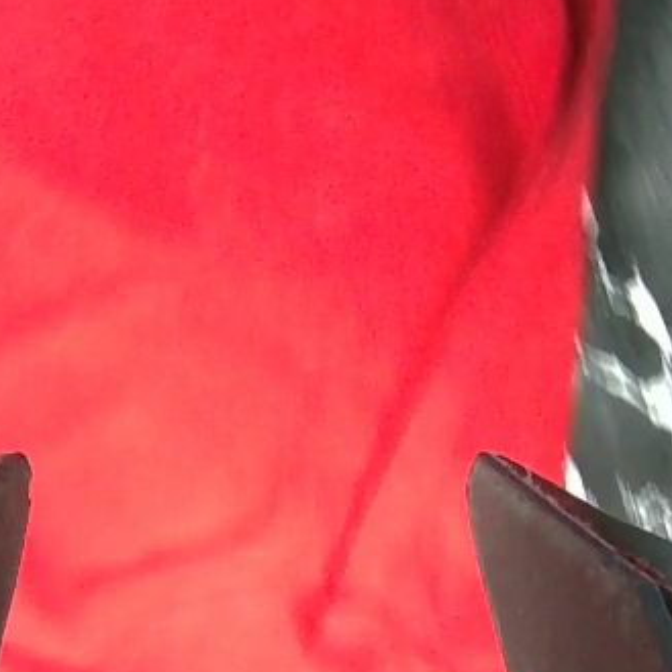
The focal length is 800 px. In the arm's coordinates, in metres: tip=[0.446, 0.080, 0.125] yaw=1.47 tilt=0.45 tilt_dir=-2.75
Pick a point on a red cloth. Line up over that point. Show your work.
Red cloth: pixel (154, 180)
Going straight down, the gripper lands at: (333, 263)
Gap right in the picture: about -0.057 m
Gap up in the picture: about 0.024 m
Picture right, in the arm's axes = (cos(yaw), sin(yaw)) = (cos(1.47), sin(1.47)) = (0.101, 0.995)
Picture up, in the arm's axes = (-sin(yaw), cos(yaw)) = (-0.995, 0.101)
Move = gap right * picture right + gap up * picture up = -0.057 * (0.101, 0.995) + 0.024 * (-0.995, 0.101) = (-0.030, -0.054) m
Goal = tip + move = (0.446, 0.080) + (-0.030, -0.054) = (0.416, 0.026) m
Distance to move = sqrt((-0.030)^2 + (-0.054)^2) = 0.062 m
Lined up before moving (within 0.02 m)? 0.062 >= 0.02, so no
